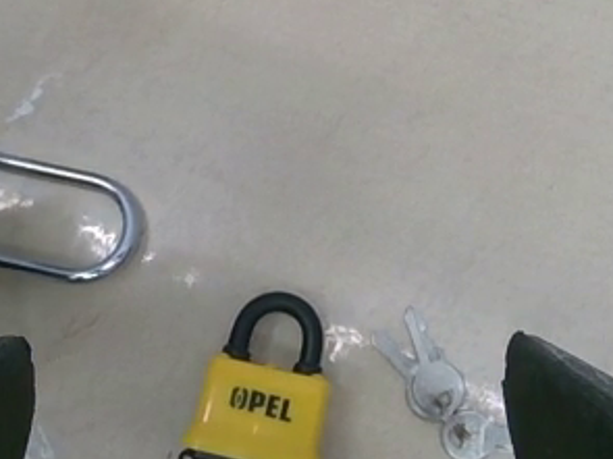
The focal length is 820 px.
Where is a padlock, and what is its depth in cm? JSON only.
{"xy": [254, 435], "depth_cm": 27.9}
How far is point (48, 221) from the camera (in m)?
0.33
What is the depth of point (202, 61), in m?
0.33
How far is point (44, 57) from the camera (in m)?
0.34
